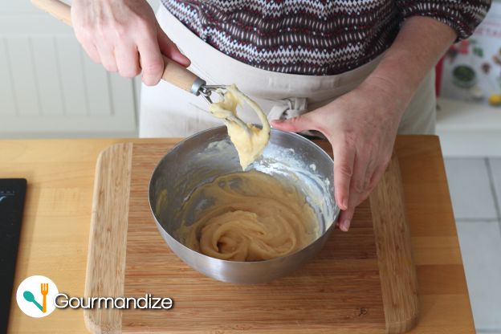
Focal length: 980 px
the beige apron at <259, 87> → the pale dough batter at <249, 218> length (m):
0.2
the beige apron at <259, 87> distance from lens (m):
1.3
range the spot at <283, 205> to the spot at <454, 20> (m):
0.3
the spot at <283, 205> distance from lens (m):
1.2
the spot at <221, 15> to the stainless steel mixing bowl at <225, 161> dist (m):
0.2
